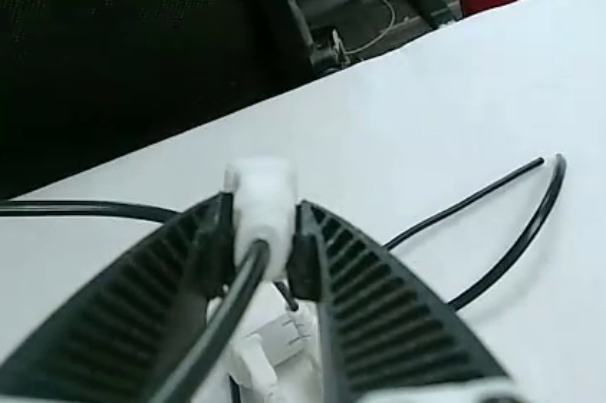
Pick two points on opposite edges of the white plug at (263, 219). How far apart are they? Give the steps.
Actual span ~ 1.2 cm
Opposite edges: (233, 219), (295, 219)
Apparent span = 295 - 233 = 62 px
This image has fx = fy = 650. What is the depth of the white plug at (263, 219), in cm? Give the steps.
Distance from the camera = focal length * actual span / apparent span = 650 * 1.2 / 62 = 12.6 cm
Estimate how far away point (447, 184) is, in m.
0.353
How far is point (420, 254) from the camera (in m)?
0.324
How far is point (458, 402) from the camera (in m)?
0.077
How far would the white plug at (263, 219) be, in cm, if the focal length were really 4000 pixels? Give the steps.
Distance from the camera = focal length * actual span / apparent span = 4000 * 1.2 / 62 = 77.4 cm
